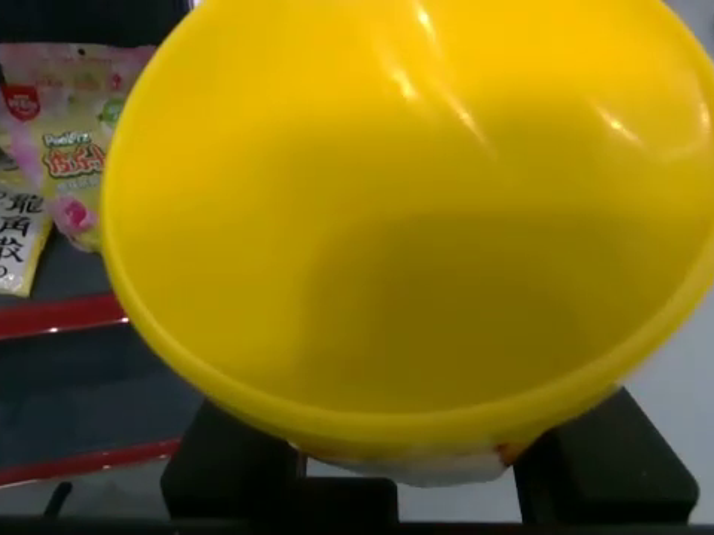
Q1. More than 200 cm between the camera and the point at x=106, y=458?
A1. No.

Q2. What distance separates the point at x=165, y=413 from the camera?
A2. 93.9 cm.

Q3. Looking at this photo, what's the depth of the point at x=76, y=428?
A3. 90.7 cm.

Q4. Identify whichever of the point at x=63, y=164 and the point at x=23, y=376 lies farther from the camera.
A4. The point at x=23, y=376.

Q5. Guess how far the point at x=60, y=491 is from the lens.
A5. 91.8 cm.

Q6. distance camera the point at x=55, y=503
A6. 90.8 cm.

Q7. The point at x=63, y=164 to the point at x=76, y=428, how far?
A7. 58.0 cm.

